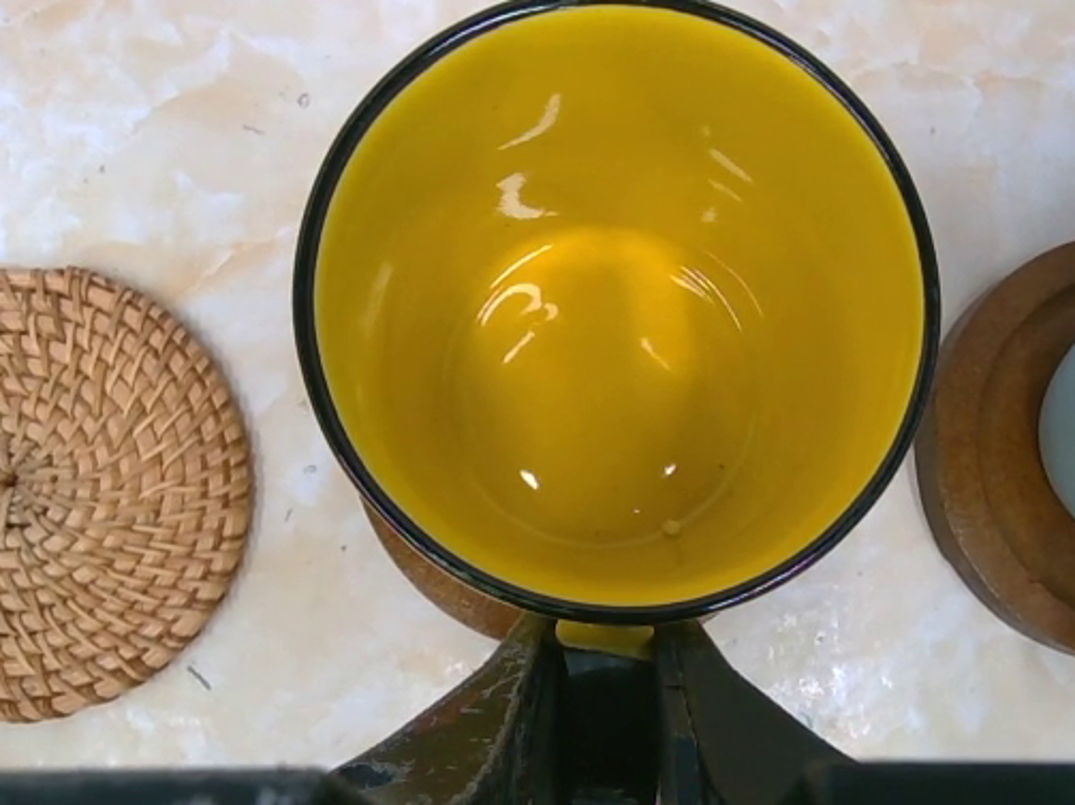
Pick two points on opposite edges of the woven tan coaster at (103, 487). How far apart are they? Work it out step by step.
Physical span ~ 10.0 cm
Edge pixels: (102, 278), (102, 701)
Span in pixels = 701 - 278 = 423 px
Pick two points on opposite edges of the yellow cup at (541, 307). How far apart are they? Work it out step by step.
Physical span ~ 8.8 cm
Edge pixels: (295, 307), (937, 307)
Span in pixels = 937 - 295 = 642 px
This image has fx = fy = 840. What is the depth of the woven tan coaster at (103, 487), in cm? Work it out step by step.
Depth = focal length * physical span / span in pixels = 840 * 10.0 / 423 = 19.9 cm
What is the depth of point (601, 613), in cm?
10.9
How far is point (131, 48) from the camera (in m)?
0.206
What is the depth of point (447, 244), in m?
0.147
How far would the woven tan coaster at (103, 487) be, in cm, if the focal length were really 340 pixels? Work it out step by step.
Depth = focal length * physical span / span in pixels = 340 * 10.0 / 423 = 8.0 cm
